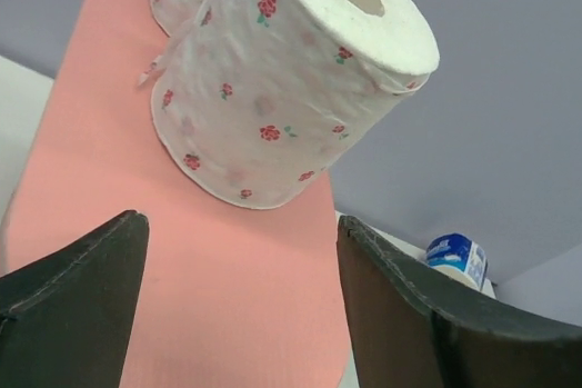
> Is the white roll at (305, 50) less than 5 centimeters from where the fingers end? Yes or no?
no
